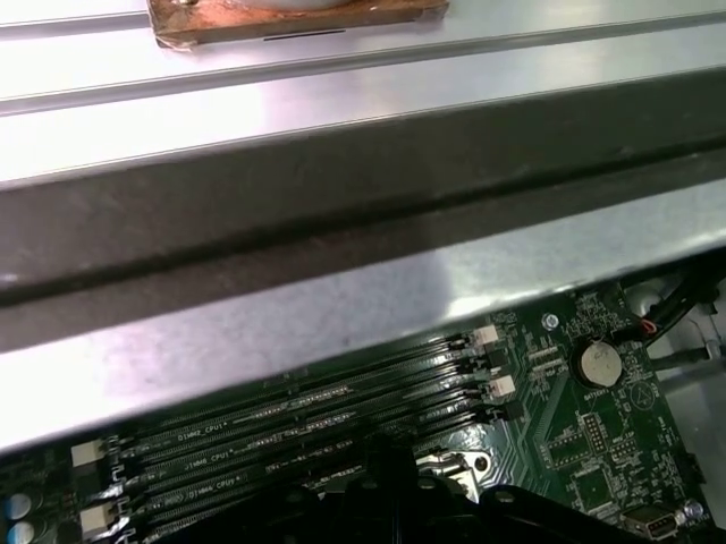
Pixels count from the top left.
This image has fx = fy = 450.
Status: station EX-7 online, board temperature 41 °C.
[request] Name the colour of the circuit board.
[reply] Green
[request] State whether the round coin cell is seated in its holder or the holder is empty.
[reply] The coin cell is seated in its holder.
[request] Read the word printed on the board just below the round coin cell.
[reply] BATTERY
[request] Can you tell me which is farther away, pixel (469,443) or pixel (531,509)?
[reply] Pixel (469,443) is deeper.
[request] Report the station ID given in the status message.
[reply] The station ID is EX-7.
